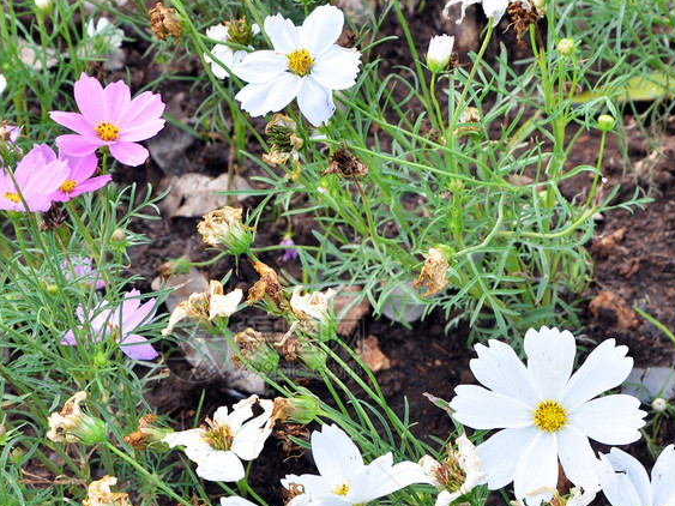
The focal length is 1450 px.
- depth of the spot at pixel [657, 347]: 715 millimeters
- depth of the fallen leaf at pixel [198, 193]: 793 millimeters
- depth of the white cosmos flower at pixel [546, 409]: 538 millimeters
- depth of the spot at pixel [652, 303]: 733 millimeters
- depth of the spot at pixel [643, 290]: 738 millimeters
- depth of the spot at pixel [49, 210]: 577 millimeters
